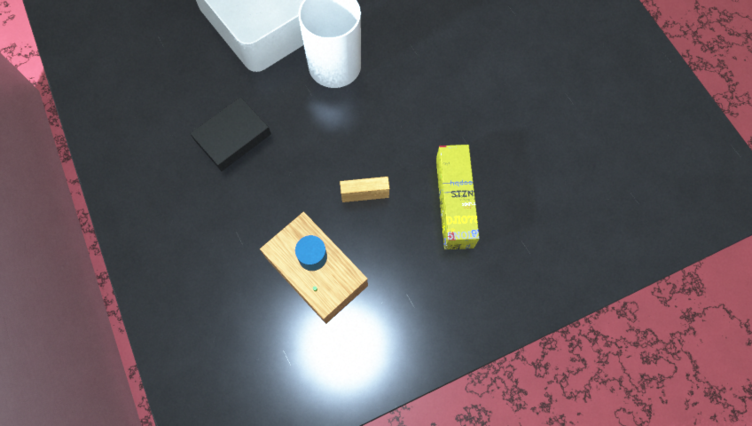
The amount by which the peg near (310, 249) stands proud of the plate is 37 mm.
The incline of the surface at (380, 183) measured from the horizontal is 0 deg.
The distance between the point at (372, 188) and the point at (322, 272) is 150 mm.
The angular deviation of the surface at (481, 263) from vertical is 90 deg.
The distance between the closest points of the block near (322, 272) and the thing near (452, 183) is 129 mm.
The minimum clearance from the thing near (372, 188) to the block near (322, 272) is 62 mm.
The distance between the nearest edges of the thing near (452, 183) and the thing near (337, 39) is 198 mm.
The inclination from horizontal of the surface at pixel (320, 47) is 90 deg.
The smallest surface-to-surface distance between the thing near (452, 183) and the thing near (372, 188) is 79 mm.
